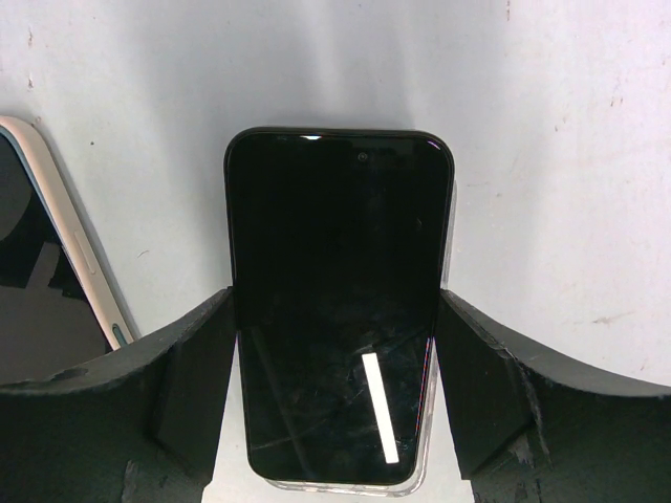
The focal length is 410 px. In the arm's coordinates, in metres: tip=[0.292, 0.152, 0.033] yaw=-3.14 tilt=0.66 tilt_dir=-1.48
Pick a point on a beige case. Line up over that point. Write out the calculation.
Beige case: pixel (28, 144)
Where the gripper would land: (336, 300)
Error right in the image ≈ -0.112 m
Error up in the image ≈ 0.056 m
Image right, in the arm's axes = (cos(yaw), sin(yaw)) = (cos(-3.14), sin(-3.14)) = (-1.000, -0.002)
Image up, in the arm's axes = (-sin(yaw), cos(yaw)) = (0.002, -1.000)
Move = error right × image right + error up × image up = -0.112 × (-1.000, -0.002) + 0.056 × (0.002, -1.000) = (0.112, -0.056) m
Goal = tip + move = (0.292, 0.152) + (0.112, -0.056) = (0.404, 0.096) m
Distance to move = √(0.112² + (-0.056)²) = 0.125 m
Lined up already (within 0.02 m)? 0.125 ≥ 0.02, so no
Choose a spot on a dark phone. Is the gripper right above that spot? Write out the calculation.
Dark phone: pixel (52, 334)
Where the gripper would land: (336, 300)
Error right in the image ≈ -0.117 m
Error up in the image ≈ -0.019 m
Image right, in the arm's axes = (cos(yaw), sin(yaw)) = (cos(-3.14), sin(-3.14)) = (-1.000, -0.002)
Image up, in the arm's axes = (-sin(yaw), cos(yaw)) = (0.002, -1.000)
Move = error right × image right + error up × image up = -0.117 × (-1.000, -0.002) + (-0.019) × (0.002, -1.000) = (0.117, 0.019) m
Goal = tip + move = (0.292, 0.152) + (0.117, 0.019) = (0.409, 0.171) m
Distance to move = √(0.117² + 0.019²) = 0.119 m
Lined up (within 0.02 m)? 0.119 ≥ 0.02, so no
